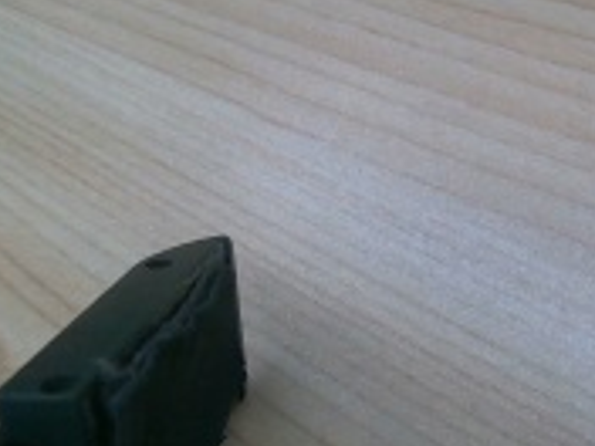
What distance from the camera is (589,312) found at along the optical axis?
102mm

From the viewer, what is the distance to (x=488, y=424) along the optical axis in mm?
98

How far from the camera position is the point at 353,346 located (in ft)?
0.35

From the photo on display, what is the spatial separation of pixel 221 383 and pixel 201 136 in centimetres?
5.6

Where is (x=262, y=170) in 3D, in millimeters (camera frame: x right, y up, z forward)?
(-5, 9, 125)

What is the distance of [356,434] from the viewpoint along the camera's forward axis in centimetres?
10.1

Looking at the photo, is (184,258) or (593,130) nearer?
(184,258)

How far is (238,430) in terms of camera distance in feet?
0.34

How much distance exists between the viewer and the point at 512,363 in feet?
0.33

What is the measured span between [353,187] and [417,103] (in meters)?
0.02

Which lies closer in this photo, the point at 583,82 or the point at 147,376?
the point at 147,376

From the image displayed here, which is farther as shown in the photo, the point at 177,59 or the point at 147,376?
the point at 177,59

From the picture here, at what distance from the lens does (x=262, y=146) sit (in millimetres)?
128

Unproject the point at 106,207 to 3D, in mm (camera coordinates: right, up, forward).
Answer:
(-30, 2, 127)

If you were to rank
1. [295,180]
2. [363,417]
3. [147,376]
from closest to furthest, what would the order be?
[147,376], [363,417], [295,180]

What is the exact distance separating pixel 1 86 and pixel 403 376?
0.296 ft

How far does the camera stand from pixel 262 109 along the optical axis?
0.431 ft

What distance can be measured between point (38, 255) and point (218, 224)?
0.03 meters

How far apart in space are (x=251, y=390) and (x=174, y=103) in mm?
55

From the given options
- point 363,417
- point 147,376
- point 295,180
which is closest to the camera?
point 147,376

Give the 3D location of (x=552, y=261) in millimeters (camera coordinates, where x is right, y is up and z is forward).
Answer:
(39, -6, 107)

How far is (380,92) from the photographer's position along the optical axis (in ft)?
0.42
